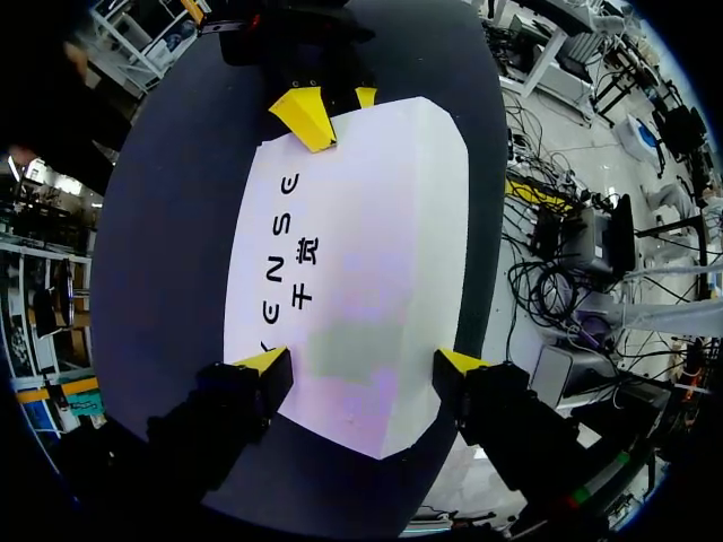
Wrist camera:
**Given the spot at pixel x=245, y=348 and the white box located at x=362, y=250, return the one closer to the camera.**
The white box located at x=362, y=250 is the nearer one.

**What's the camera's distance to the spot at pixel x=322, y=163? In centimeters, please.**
Estimated at 12.9 cm.

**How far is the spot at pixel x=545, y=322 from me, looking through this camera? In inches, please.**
That's 29.0 in.

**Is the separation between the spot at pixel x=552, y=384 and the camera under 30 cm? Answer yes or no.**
no

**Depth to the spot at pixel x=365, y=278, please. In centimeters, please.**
Roughly 10.2 cm from the viewpoint.

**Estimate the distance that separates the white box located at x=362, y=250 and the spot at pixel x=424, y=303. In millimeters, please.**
Around 36 mm.

